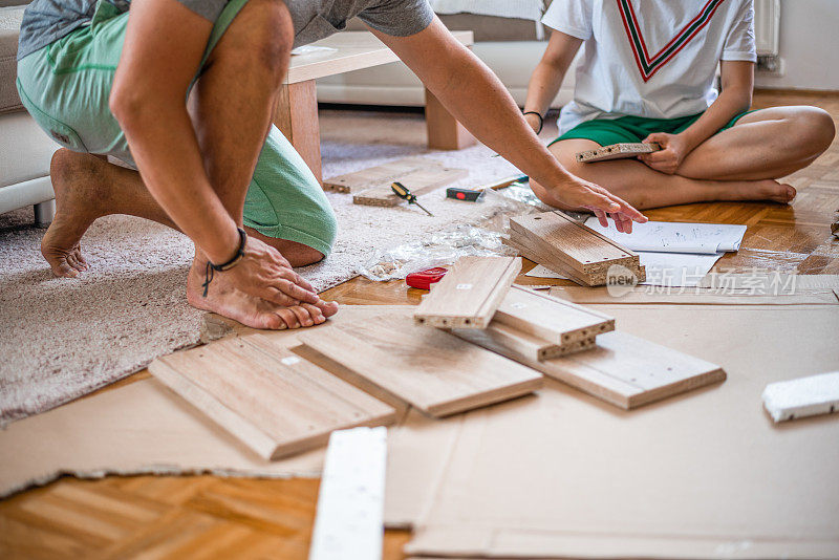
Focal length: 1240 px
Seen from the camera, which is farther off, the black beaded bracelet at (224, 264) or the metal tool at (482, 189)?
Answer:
That would be the metal tool.
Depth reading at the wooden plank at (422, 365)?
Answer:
That's 6.5 feet.
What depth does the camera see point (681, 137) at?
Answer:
Somewhere near 9.4 feet.
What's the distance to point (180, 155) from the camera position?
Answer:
Point (180, 155) sits about 6.5 feet away.
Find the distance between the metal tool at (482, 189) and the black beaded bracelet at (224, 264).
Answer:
The distance is about 3.8 feet.
